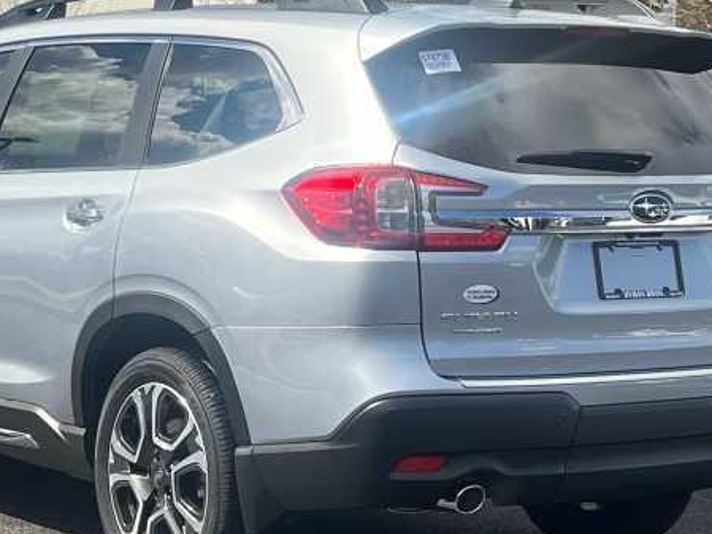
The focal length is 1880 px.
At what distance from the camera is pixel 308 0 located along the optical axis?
5.66m

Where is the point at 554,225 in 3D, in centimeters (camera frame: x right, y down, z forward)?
(52, -11, 501)

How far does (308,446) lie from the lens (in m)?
4.92

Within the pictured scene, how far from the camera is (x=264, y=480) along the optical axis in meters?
5.03

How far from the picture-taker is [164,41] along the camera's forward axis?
19.0ft

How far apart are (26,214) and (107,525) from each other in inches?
40.7

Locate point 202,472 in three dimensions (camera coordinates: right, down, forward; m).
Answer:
(-0.44, 0.59, 5.32)

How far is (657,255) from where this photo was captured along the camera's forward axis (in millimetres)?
5230

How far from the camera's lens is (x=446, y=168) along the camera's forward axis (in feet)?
16.2

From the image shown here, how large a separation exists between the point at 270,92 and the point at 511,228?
2.80 ft

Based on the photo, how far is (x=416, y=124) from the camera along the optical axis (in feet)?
16.4

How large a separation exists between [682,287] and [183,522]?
1.57 metres

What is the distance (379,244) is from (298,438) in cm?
56

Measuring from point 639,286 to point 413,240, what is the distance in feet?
2.32

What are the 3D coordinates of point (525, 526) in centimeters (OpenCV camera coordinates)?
(60, 92, 668)

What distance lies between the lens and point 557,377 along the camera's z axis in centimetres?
499

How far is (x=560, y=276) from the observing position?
5.03m

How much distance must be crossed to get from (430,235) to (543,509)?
1.75 meters
